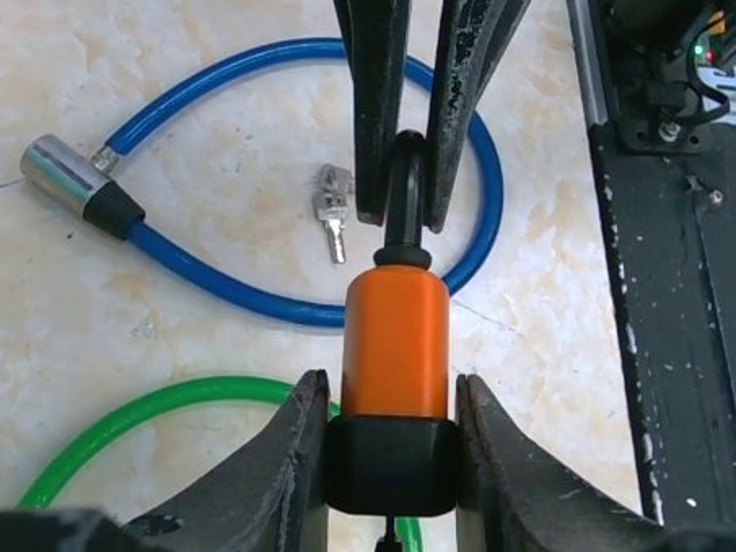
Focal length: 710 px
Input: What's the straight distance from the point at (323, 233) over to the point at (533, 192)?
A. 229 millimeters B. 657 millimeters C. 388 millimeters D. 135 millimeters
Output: D
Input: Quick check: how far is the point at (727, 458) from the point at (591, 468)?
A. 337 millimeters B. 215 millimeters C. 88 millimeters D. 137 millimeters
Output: C
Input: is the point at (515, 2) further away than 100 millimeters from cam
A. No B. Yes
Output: B
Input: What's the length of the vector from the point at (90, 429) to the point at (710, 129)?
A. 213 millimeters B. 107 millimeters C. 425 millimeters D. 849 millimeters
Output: C
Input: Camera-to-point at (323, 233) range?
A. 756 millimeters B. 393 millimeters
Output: B
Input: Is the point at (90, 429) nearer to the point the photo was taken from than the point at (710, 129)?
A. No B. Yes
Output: B
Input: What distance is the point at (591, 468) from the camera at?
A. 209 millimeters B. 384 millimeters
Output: B
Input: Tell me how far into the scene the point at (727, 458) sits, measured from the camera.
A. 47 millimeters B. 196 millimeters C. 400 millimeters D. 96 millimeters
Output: C
